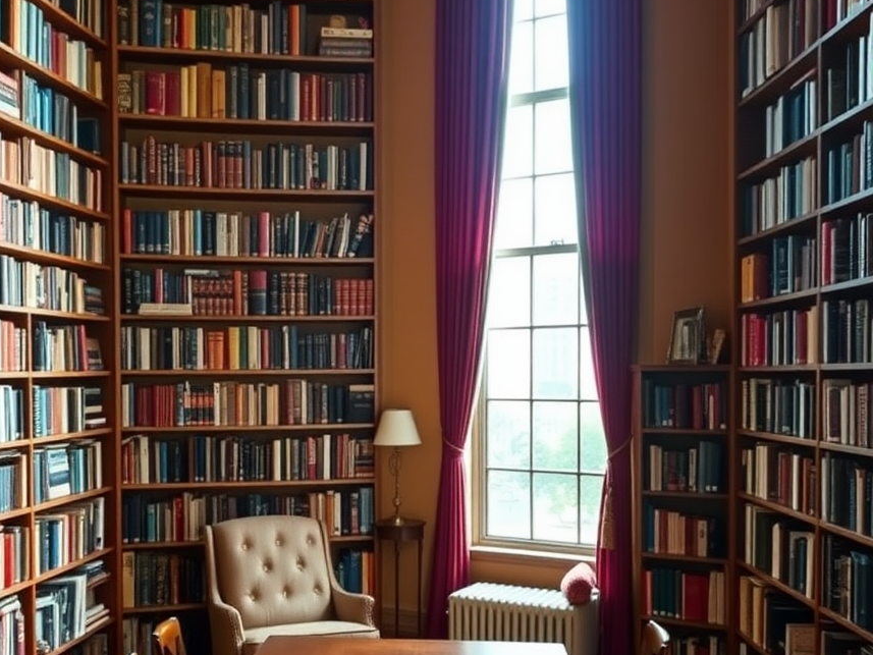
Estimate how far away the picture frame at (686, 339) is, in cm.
474.2
